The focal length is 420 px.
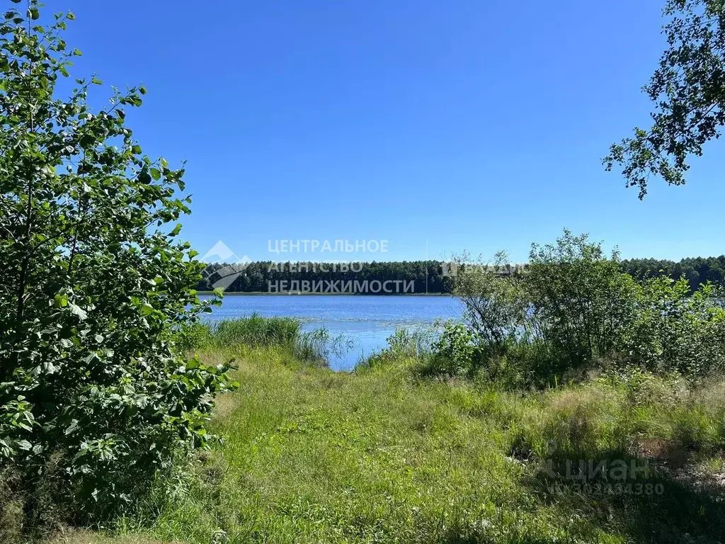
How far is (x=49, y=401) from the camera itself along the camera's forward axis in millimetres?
2641

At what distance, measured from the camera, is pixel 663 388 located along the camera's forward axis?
6262 mm

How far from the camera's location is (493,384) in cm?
823

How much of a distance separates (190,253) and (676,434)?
5.87m

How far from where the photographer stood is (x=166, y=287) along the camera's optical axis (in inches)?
127

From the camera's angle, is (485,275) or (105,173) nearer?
(105,173)

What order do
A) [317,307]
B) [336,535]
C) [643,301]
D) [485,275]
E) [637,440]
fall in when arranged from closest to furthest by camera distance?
1. [336,535]
2. [637,440]
3. [643,301]
4. [485,275]
5. [317,307]

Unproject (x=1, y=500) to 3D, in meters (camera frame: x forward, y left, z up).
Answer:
(2.76, 2.35, -1.48)

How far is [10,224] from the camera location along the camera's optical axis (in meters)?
2.72

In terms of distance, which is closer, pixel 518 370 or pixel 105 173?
pixel 105 173

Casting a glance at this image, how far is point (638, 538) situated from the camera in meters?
3.21

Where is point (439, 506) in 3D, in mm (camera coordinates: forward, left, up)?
(3689, -667, -2033)

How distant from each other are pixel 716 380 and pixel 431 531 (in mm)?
6078

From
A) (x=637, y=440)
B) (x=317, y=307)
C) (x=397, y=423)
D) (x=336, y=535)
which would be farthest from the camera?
(x=317, y=307)

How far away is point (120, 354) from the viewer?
2.94m

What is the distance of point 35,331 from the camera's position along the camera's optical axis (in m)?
2.38

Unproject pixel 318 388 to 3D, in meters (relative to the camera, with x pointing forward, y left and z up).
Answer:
(8.90, 0.91, -2.44)

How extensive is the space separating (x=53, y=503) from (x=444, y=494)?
10.2 feet

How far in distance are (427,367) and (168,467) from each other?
23.3ft

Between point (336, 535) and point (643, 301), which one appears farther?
point (643, 301)

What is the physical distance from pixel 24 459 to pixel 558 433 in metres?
5.51

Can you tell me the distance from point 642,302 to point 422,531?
7.18 m

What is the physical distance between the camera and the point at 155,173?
2900 millimetres
